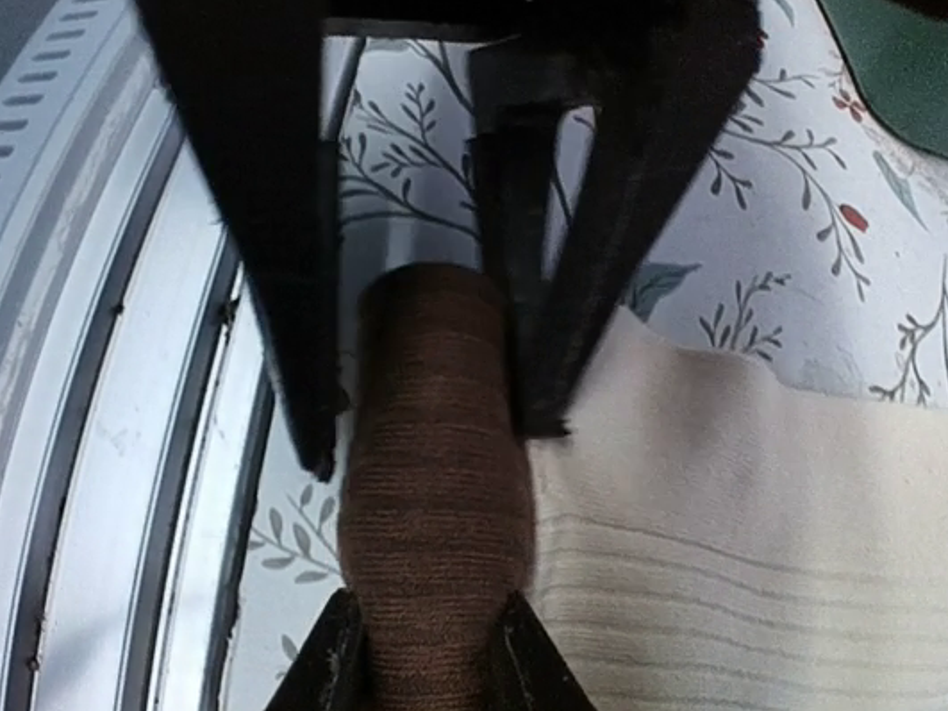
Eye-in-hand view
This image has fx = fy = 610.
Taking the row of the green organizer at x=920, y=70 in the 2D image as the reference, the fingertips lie below it.
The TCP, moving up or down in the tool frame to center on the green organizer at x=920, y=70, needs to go 4 inches up.
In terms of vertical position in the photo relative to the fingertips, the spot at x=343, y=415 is further up.
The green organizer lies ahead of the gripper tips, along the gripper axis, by 4 inches.
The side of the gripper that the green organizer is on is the right.
